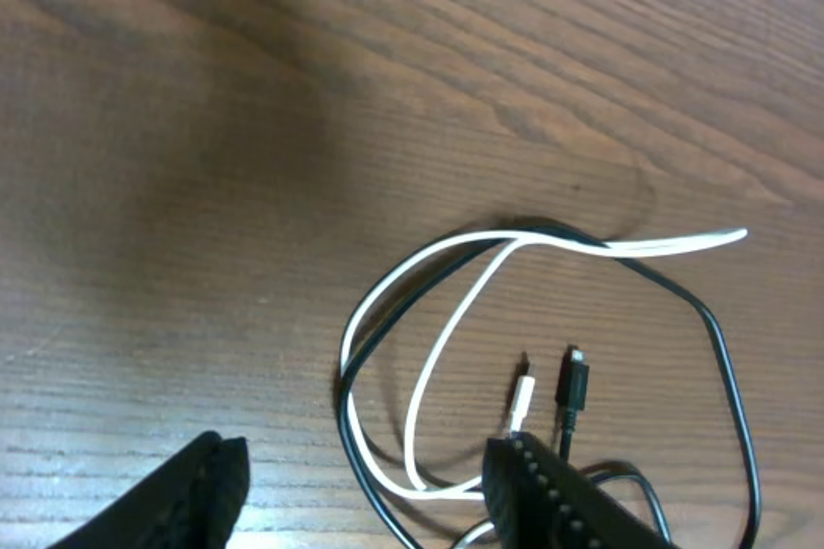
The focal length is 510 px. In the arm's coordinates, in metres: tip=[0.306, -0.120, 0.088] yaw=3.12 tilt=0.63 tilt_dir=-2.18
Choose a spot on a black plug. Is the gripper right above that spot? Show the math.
Black plug: at (574, 374)
Going straight down, the gripper lands at: (264, 387)
Error right in the picture ~ 0.138 m
Error up in the picture ~ 0.001 m
Picture right, in the arm's axes = (cos(yaw), sin(yaw)) = (cos(3.12), sin(3.12)) = (-1.000, 0.022)
Picture up, in the arm's axes = (-sin(yaw), cos(yaw)) = (-0.022, -1.000)
Move = error right * picture right + error up * picture up = 0.138 * (-1.000, 0.022) + 0.001 * (-0.022, -1.000) = (-0.138, 0.002) m
Target = tip + move = (0.306, -0.120) + (-0.138, 0.002) = (0.168, -0.118) m
Length of the move = sqrt((-0.138)**2 + 0.002**2) = 0.138 m
Lined up (within 0.02 m)? 0.138 >= 0.02, so no
